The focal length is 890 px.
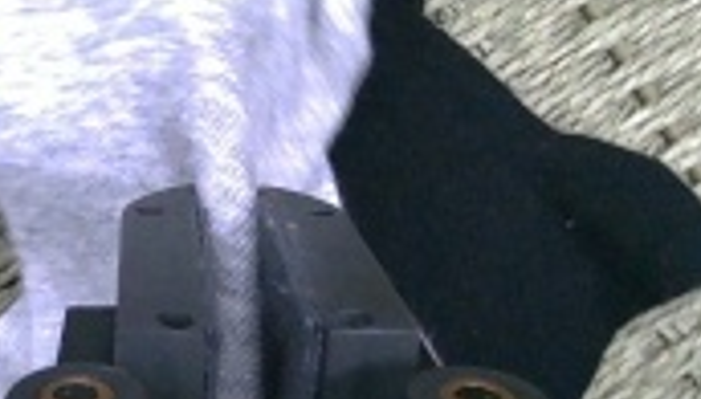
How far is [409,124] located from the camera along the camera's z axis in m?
0.179

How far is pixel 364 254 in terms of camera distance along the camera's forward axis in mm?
98

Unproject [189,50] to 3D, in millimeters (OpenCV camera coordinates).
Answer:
(-22, -20, 118)

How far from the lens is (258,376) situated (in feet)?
0.343

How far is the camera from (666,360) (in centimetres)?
20.3

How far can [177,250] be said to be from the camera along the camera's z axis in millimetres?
96

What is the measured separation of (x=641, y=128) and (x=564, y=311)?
46 mm

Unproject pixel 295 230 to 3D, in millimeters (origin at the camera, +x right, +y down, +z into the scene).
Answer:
(-7, 4, 103)

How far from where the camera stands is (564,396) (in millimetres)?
185

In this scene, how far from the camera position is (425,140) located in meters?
0.180

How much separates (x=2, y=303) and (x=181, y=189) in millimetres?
84

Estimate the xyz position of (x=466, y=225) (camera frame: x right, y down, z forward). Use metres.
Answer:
(0.022, 0.006, 0.183)

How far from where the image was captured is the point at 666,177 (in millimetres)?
187

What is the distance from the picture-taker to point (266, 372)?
3.92 inches
